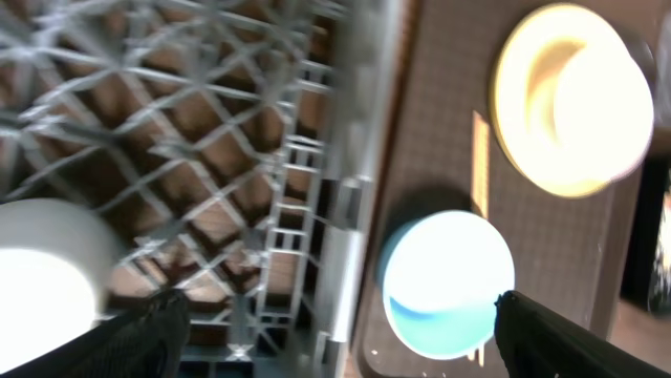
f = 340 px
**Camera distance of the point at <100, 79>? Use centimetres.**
23.6 centimetres

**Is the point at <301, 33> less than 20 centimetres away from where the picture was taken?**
no

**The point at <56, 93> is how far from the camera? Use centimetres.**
22.1 centimetres

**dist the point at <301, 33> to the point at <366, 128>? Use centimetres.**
12.2 centimetres

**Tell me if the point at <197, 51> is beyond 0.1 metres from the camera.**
yes

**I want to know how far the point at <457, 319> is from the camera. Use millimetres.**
304 millimetres

